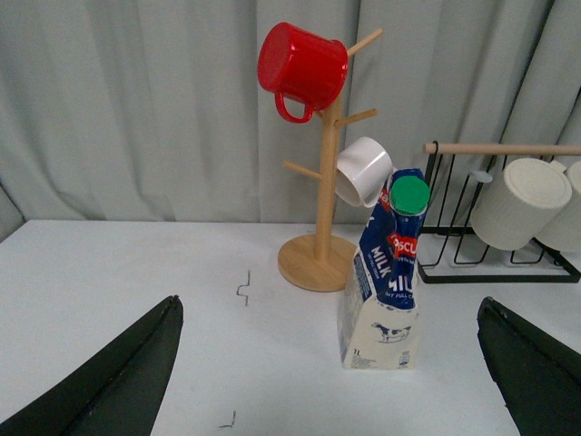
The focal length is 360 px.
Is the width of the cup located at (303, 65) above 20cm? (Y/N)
N.
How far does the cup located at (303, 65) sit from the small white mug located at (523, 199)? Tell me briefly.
Straight line: 28.3cm.
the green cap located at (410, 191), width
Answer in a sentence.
I'd put it at 2.9cm.
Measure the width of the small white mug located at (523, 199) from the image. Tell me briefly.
Best guess: 7.6cm.
